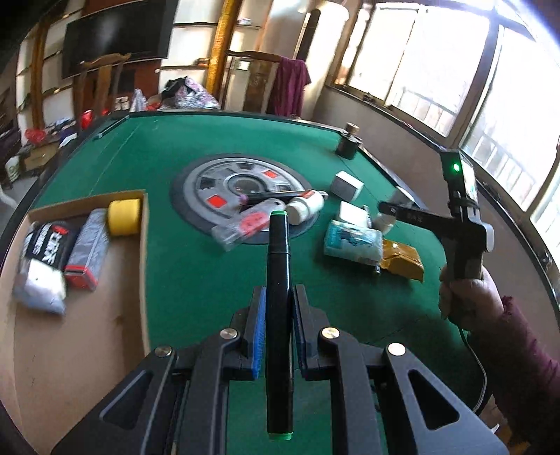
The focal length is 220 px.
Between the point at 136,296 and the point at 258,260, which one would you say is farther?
the point at 258,260

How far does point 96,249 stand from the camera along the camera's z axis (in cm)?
15.9

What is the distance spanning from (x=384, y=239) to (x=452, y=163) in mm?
155

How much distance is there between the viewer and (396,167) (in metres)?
1.228

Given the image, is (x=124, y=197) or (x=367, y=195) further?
(x=367, y=195)

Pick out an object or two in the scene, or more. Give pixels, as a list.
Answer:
- windows [437,70]

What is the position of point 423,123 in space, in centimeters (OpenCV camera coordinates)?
(96.4, -75.2, 105.9)

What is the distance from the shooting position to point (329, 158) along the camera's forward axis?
19.88 inches

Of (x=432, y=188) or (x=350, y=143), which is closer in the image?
(x=350, y=143)

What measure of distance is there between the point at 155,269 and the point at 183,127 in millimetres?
414

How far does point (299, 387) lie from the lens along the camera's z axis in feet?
0.491

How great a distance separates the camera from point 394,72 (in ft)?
3.672

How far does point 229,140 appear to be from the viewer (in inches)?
17.29

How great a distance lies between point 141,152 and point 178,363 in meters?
0.417

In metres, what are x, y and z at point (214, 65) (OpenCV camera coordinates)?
(-0.622, -1.631, 1.520)

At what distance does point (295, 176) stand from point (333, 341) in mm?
347

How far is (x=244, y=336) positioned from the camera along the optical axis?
0.252 feet

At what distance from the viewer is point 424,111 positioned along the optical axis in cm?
110.7
